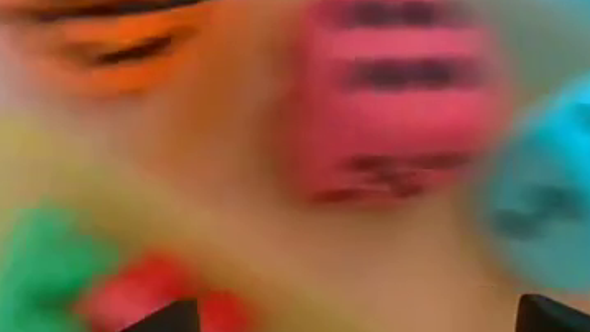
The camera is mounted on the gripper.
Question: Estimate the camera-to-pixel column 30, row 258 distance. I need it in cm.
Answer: ~20.0 cm

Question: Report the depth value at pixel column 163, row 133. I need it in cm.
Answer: ~26.2 cm

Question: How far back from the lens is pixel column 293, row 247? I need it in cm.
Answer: ~25.3 cm

